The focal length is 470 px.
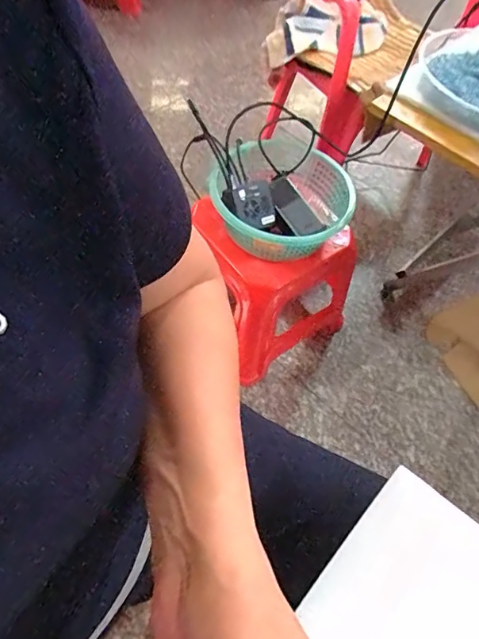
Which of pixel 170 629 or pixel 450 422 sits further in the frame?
pixel 450 422

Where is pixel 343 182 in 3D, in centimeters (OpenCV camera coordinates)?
(19.1, -25.0, 86.4)

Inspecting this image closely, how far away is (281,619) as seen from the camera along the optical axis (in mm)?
203

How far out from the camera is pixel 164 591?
22.0 cm

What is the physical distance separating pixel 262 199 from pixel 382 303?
50.7 cm

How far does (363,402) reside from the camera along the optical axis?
3.291ft

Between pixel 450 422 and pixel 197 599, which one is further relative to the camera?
pixel 450 422

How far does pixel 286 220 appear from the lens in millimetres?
829

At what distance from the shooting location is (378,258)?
1224 millimetres

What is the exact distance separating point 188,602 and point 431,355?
3.310ft

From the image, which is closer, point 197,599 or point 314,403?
point 197,599

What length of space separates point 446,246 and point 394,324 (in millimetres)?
392

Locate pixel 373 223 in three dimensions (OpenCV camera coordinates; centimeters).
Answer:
(38.4, -27.3, 135.1)

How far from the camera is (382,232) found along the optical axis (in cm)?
133.2

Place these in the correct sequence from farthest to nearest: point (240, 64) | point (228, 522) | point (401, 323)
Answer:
1. point (240, 64)
2. point (401, 323)
3. point (228, 522)

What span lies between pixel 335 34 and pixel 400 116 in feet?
1.73

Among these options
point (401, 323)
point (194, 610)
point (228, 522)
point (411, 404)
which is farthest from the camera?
point (401, 323)

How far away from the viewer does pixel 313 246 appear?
0.82 meters

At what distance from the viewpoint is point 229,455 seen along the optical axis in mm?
267

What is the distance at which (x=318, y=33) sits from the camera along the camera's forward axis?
1.15 meters

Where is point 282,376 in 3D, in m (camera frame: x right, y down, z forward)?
(0.093, 0.124, 1.021)

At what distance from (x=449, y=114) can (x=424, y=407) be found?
602 mm

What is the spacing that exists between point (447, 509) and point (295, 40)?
3.797 ft
